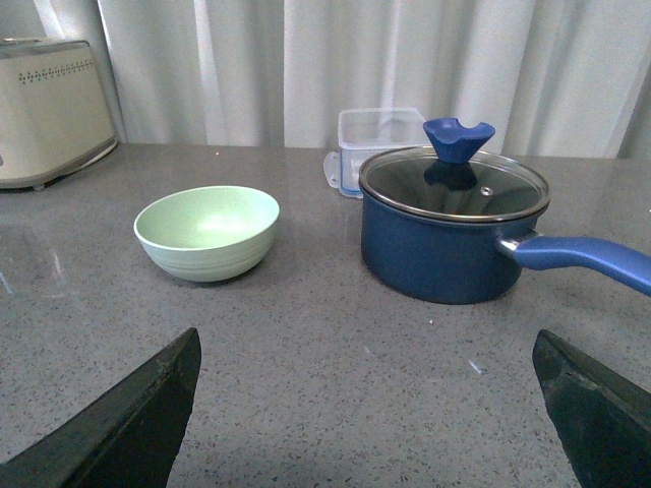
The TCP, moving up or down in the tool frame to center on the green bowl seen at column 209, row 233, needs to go 13.0 centimeters down.
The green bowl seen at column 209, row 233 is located 35.5 centimeters from the end effector's fingertips.
